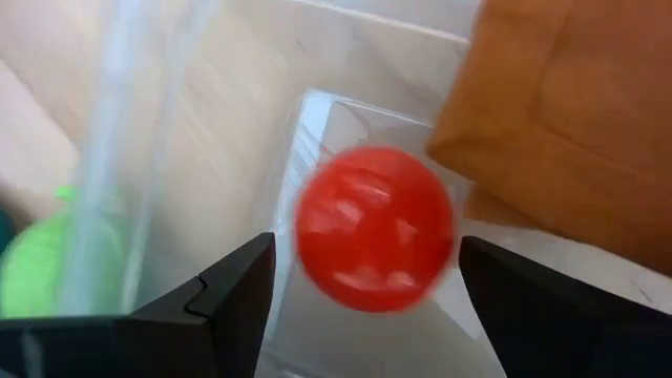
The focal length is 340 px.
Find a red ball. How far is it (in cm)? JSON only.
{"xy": [374, 211], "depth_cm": 9.1}
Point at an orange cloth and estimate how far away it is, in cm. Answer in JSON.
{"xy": [553, 132], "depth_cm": 5.8}
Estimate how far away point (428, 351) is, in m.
0.148
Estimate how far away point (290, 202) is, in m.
0.152
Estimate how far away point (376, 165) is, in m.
0.097
